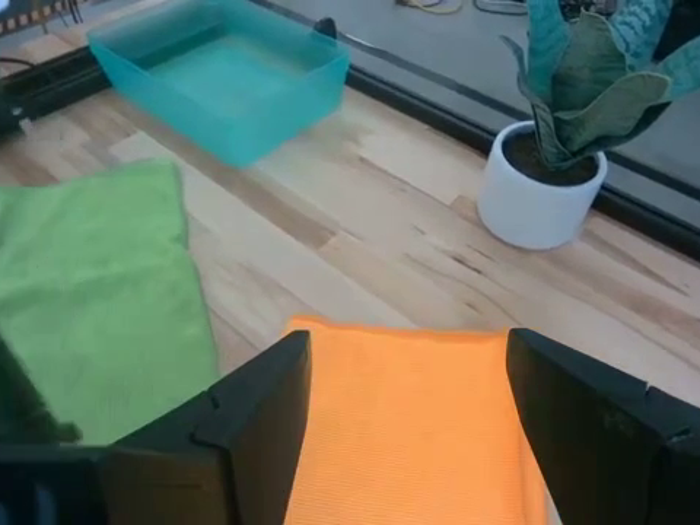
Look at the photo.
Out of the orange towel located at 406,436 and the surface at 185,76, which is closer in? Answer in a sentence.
Checking the orange towel located at 406,436 against the surface at 185,76, the one with less depth is the orange towel located at 406,436.
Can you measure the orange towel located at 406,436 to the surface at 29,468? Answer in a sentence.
The segment joining the orange towel located at 406,436 and the surface at 29,468 has a length of 31.2 centimetres.
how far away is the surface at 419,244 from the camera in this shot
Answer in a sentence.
The estimated depth of the surface at 419,244 from the camera is 43.5 centimetres.
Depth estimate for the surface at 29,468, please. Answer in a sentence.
Relative to the camera, the surface at 29,468 sits at a depth of 3.5 centimetres.
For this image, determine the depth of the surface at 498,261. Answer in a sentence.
The estimated depth of the surface at 498,261 from the camera is 42.3 centimetres.
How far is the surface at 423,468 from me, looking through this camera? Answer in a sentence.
The surface at 423,468 is at a depth of 30.9 centimetres.
